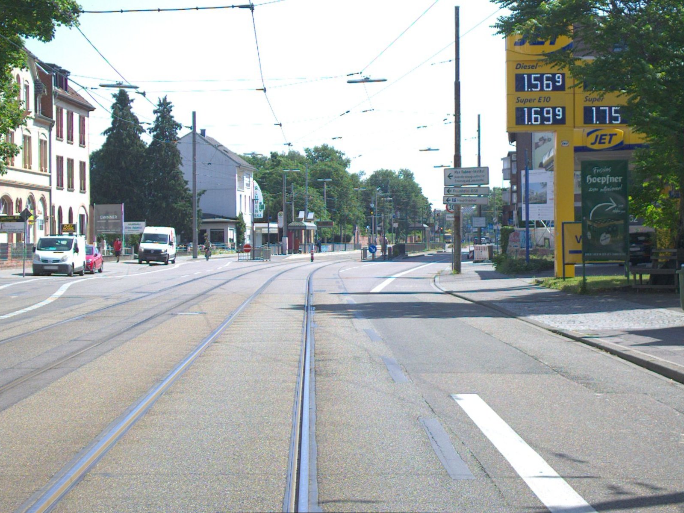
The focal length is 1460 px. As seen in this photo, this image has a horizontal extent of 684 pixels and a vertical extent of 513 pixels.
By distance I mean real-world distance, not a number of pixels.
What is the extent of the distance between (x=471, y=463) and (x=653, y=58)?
84.3 ft

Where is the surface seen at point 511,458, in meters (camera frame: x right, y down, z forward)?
(1.21, 1.43, 10.45)

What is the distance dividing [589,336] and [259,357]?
5925 millimetres

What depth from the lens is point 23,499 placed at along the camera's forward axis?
8.74 m

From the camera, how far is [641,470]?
1002cm

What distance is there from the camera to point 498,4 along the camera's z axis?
35.1m

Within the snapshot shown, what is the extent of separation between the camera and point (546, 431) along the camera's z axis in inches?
467

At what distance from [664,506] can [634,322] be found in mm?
17971

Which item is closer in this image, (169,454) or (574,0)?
(169,454)

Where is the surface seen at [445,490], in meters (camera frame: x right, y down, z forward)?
(0.63, 1.43, 8.99)

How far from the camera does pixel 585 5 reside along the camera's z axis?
31.2 metres

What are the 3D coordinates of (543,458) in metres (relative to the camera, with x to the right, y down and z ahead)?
(1.44, 1.43, 10.47)

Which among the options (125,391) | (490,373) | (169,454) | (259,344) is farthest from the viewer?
(259,344)

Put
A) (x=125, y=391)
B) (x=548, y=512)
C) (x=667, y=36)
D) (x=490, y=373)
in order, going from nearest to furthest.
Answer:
(x=548, y=512), (x=125, y=391), (x=490, y=373), (x=667, y=36)

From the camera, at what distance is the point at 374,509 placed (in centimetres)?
840

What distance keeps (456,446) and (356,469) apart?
4.84 ft

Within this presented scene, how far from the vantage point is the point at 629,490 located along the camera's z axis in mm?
9051

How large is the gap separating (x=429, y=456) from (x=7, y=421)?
4209 millimetres

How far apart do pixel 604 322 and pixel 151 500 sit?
61.5 feet

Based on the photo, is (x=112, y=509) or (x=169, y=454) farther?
(x=169, y=454)

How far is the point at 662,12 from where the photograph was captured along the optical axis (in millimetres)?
31225

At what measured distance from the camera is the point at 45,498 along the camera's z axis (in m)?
8.81

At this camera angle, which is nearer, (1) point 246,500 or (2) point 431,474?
(1) point 246,500
